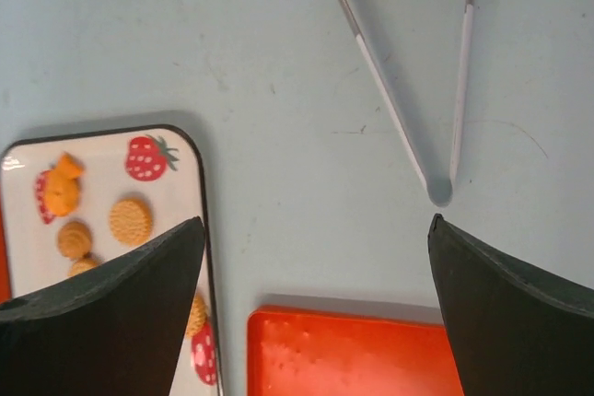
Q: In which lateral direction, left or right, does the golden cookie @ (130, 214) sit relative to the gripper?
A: left
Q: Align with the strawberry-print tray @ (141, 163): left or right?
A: left
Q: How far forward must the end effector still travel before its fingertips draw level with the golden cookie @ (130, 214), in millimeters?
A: 140 mm
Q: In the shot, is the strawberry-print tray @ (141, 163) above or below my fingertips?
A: above
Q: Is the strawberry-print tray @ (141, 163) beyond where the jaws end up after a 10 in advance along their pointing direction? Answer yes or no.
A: no
